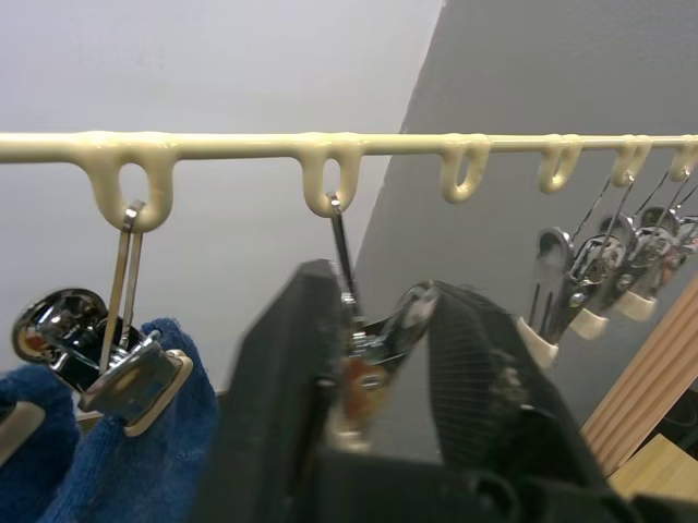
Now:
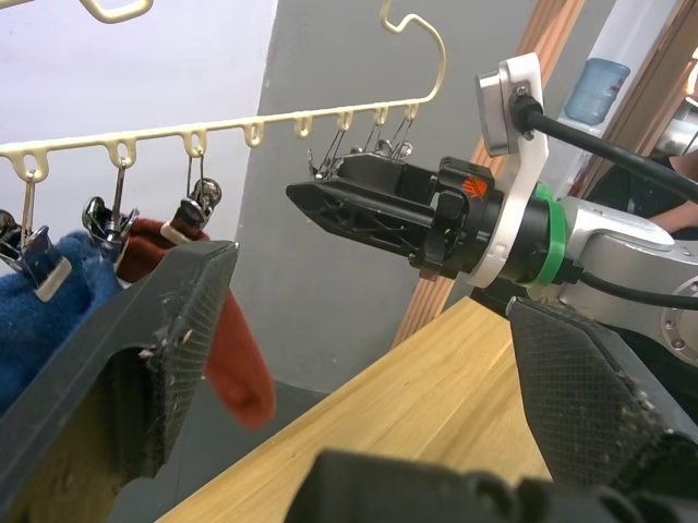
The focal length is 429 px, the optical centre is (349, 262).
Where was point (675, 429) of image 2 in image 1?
on the gripper
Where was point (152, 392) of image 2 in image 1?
on the gripper
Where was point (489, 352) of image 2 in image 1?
out of view
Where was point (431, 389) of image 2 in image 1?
out of view
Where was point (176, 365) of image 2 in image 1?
on the gripper
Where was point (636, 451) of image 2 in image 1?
on the gripper
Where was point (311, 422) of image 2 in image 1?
out of view
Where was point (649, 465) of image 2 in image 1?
on the gripper
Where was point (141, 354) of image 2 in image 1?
on the gripper
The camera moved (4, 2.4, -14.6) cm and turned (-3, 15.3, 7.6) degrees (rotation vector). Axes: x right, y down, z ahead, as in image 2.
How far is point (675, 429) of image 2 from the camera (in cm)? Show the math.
In image 1: it moves with the camera, so can't triangulate
Estimated depth ≈ 6.0 cm
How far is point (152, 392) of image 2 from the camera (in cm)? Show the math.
In image 1: it moves with the camera, so can't triangulate
Estimated depth ≈ 6.4 cm
